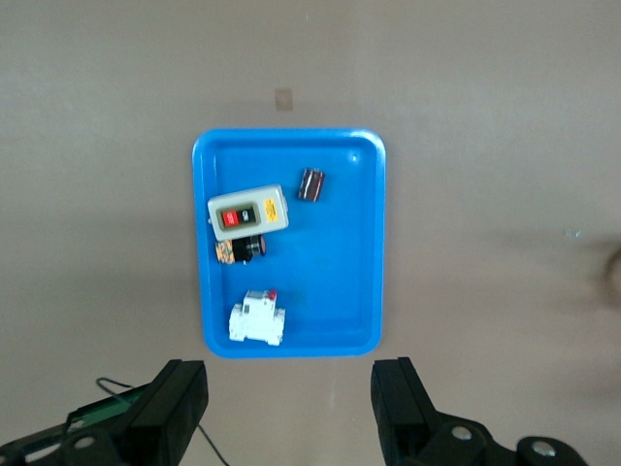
How about the blue tray, does it exceed 4.2 inches across? Write 1 for yes and 0 for no.
1

Depth reading at the blue tray? Roughly is fine.
~22 inches

